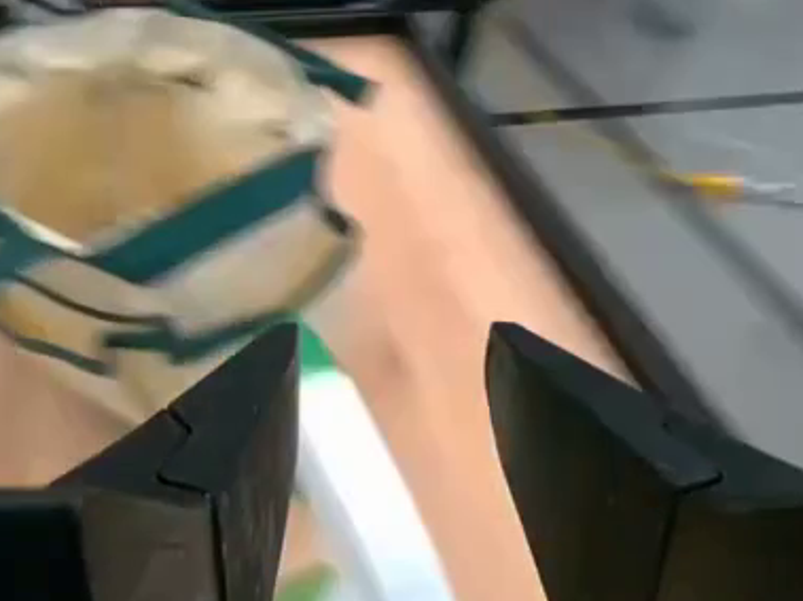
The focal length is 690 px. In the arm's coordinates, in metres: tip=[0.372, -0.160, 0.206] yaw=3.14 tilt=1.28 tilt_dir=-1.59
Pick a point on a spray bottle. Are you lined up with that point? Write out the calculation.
Spray bottle: at (352, 462)
Spot straight below the gripper: (363, 518)
Gap right in the picture ≈ -0.002 m
Gap up in the picture ≈ 0.010 m
Picture right, in the arm's axes = (cos(yaw), sin(yaw)) = (cos(3.14), sin(3.14)) = (-1.000, 0.002)
Picture up, in the arm's axes = (-sin(yaw), cos(yaw)) = (-0.002, -1.000)
Move = gap right * picture right + gap up * picture up = -0.002 * (-1.000, 0.002) + 0.010 * (-0.002, -1.000) = (0.002, -0.010) m
New position = tip + move = (0.372, -0.160) + (0.002, -0.010) = (0.374, -0.170) m
Length of the move = sqrt(0.002^2 + (-0.010)^2) = 0.010 m
Lined up (within 0.02 m)? 0.010 < 0.02, so yes
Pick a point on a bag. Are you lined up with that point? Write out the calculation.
Bag: at (130, 185)
Spot straight below the gripper: (363, 518)
Gap right in the picture ≈ -0.111 m
Gap up in the picture ≈ 0.243 m
Picture right, in the arm's axes = (cos(yaw), sin(yaw)) = (cos(3.14), sin(3.14)) = (-1.000, 0.002)
Picture up, in the arm's axes = (-sin(yaw), cos(yaw)) = (-0.002, -1.000)
Move = gap right * picture right + gap up * picture up = -0.111 * (-1.000, 0.002) + 0.243 * (-0.002, -1.000) = (0.111, -0.243) m
New position = tip + move = (0.372, -0.160) + (0.111, -0.243) = (0.483, -0.403) m
Length of the move = sqrt(0.111^2 + (-0.243)^2) = 0.267 m
Lined up (within 0.02 m)? 0.267 >= 0.02, so no
